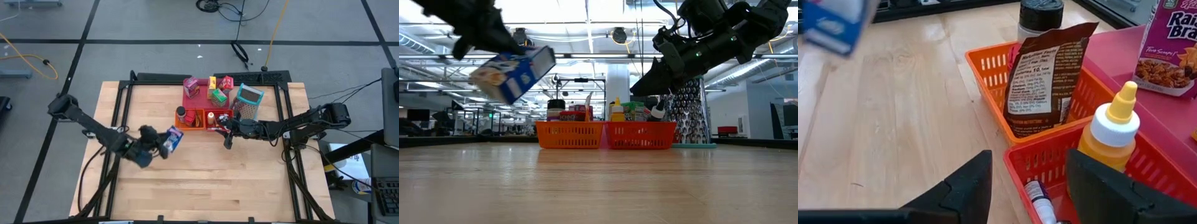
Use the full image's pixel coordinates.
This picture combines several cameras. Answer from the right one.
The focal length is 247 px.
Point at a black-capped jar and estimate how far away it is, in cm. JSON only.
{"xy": [1039, 17], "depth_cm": 23.8}
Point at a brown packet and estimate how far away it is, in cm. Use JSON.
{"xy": [1049, 70], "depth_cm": 20.6}
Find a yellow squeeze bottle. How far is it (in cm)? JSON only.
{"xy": [1108, 135], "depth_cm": 14.9}
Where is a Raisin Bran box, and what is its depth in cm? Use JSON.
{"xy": [1181, 32], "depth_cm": 26.1}
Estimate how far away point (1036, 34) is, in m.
0.248
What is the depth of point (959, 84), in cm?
34.1
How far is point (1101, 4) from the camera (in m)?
0.488
